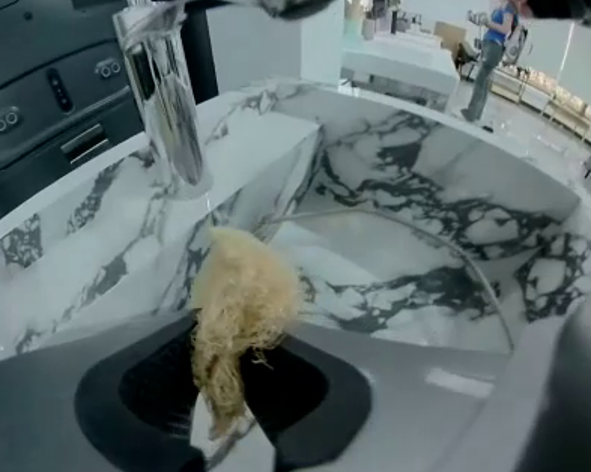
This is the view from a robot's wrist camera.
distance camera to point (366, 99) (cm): 24.6
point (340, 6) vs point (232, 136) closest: point (232, 136)
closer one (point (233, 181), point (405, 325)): point (233, 181)
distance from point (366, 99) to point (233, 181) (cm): 18.5
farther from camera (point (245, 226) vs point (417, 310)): point (417, 310)
